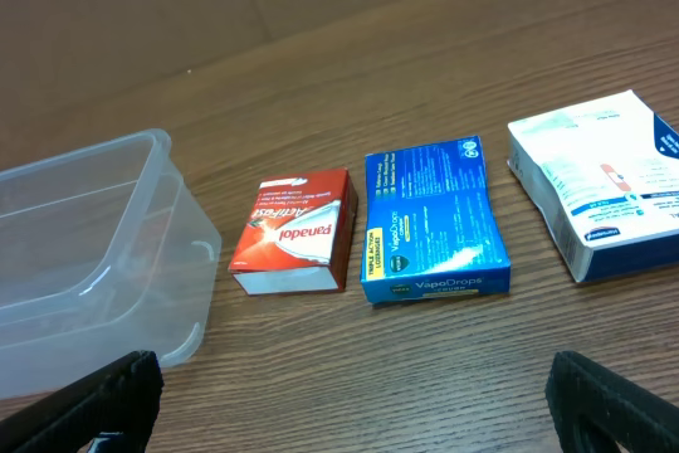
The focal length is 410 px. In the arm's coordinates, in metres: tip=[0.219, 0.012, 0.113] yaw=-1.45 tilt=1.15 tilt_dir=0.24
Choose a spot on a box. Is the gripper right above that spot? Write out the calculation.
Box: pixel (644, 209)
Spot straight below the gripper: below the picture
Error right in the picture: about 0.129 m
Error up in the picture: about 0.103 m
Picture right, in the arm's axes = (cos(yaw), sin(yaw)) = (cos(-1.45), sin(-1.45)) = (0.121, -0.993)
Picture up, in the arm's axes = (-sin(yaw), cos(yaw)) = (0.993, 0.121)
Move = error right * picture right + error up * picture up = 0.129 * (0.121, -0.993) + 0.103 * (0.993, 0.121) = (0.118, -0.116) m
Goal = tip + move = (0.219, 0.012) + (0.118, -0.116) = (0.337, -0.104) m
Length of the move = sqrt(0.118^2 + (-0.116)^2) = 0.165 m
Lined up (within 0.02 m)? 0.165 >= 0.02, so no
